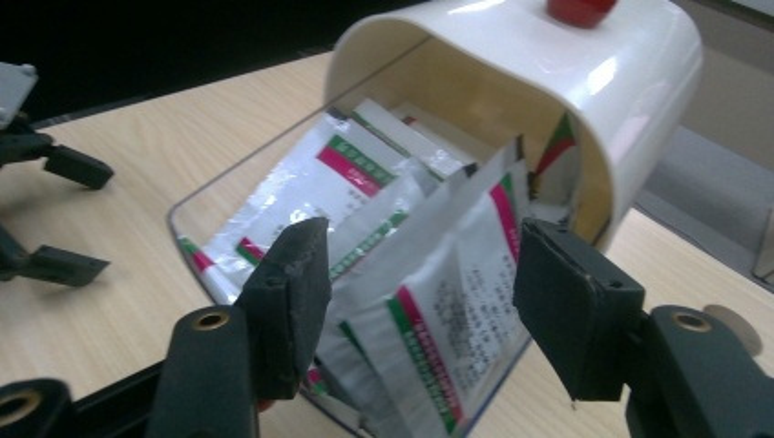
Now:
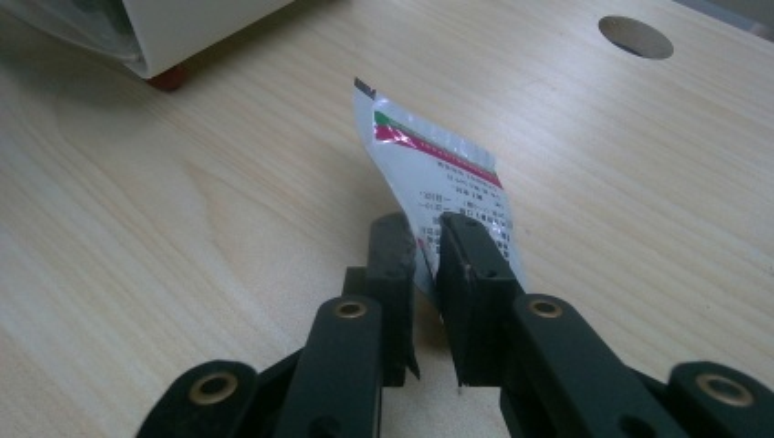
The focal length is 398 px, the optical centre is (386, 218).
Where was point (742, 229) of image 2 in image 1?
out of view
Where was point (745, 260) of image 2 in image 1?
out of view
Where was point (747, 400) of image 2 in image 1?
on the gripper
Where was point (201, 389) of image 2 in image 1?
on the gripper
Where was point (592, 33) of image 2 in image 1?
hidden
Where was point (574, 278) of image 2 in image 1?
out of view
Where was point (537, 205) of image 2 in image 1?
out of view
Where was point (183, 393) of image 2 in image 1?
on the gripper
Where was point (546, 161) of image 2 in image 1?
out of view
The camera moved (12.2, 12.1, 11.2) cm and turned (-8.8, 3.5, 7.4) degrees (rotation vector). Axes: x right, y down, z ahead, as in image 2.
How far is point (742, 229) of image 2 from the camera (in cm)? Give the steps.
Same point in image 1: out of view, so can't triangulate
Estimated depth: about 16.7 cm
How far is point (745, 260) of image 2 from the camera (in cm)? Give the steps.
Same point in image 1: out of view, so can't triangulate
Estimated depth: about 15.8 cm
